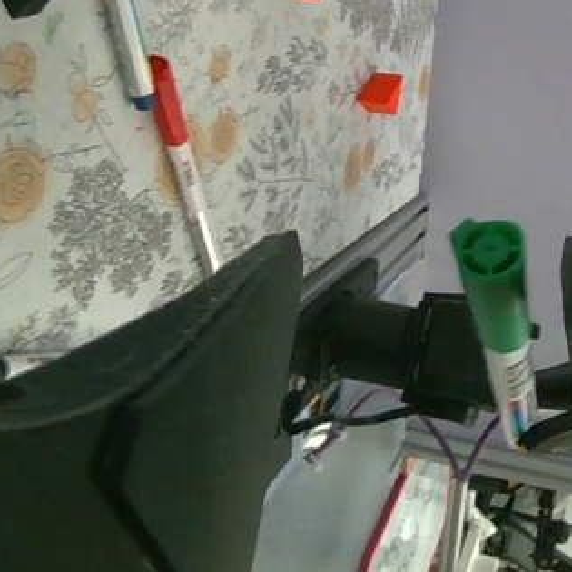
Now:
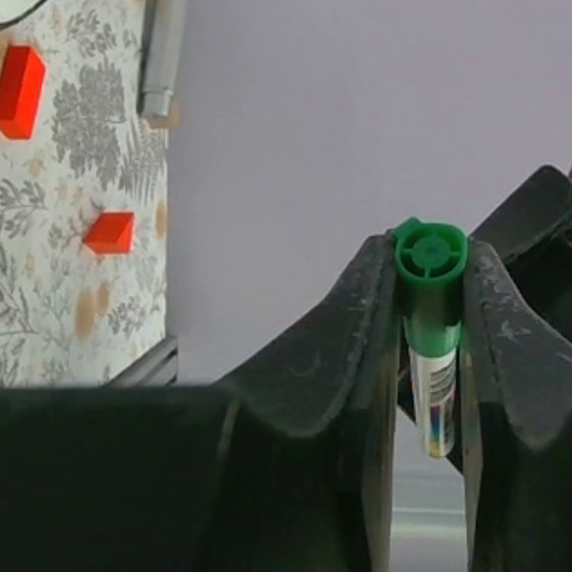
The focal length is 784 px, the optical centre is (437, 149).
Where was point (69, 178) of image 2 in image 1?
[349, 38]
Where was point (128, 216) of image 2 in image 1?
[397, 78]
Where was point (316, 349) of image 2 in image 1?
on the gripper
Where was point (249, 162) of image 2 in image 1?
[513, 33]
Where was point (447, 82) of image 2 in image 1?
out of view
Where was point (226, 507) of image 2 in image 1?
on the gripper
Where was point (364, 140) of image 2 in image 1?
out of view
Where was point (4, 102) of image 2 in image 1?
out of view
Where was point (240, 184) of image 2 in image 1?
[502, 54]
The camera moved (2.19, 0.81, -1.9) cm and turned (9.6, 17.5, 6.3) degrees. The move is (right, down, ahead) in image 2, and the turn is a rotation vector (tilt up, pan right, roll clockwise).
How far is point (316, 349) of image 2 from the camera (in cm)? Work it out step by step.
Match in image 1: it moves with the camera, so can't triangulate
Depth by eye ≈ 8.7 cm
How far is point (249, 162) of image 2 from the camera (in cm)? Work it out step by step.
Match in image 1: (513, 33)
Lens distortion: small
With the camera's turn undone = (513, 33) rotated by (-9.6, -17.5, -6.3) degrees = (265, 171)
Shift in x = 265 - 249 = 16 px
Pixels from centre = 265 - 437 = -172 px
Depth = (focal length · move right - pixels from centre · move ahead) / shift = (784 · 2.19 - (-172) · (-1.9)) / 16 = (1716.96 - 326.8) / 16 = 1390.16 / 16 = 86.9 cm
